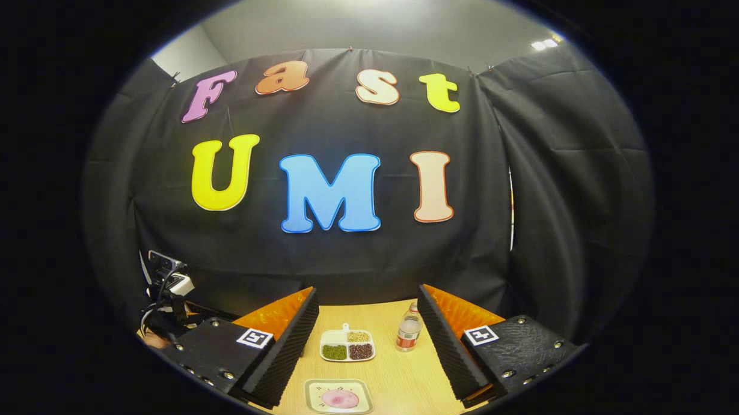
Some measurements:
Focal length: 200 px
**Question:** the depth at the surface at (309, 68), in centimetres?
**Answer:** 55.7 cm.

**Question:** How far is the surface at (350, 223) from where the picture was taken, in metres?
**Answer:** 0.616 m.

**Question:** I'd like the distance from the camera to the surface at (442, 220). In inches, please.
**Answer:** 26.3 in.

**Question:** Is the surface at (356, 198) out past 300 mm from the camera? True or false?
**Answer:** True.

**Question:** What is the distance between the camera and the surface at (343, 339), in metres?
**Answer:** 0.434 m.

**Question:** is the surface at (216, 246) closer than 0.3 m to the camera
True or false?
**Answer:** False.

